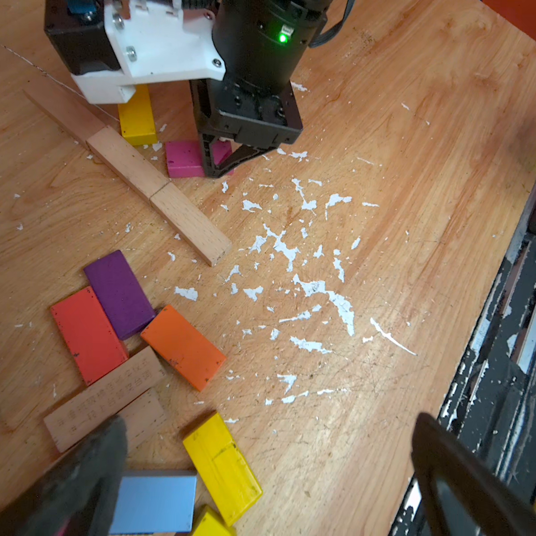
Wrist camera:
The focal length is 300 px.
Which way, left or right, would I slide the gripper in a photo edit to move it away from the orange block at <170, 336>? right
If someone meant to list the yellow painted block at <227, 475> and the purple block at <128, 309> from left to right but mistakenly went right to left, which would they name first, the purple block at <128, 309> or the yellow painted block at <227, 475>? the yellow painted block
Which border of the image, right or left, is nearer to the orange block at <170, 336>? left
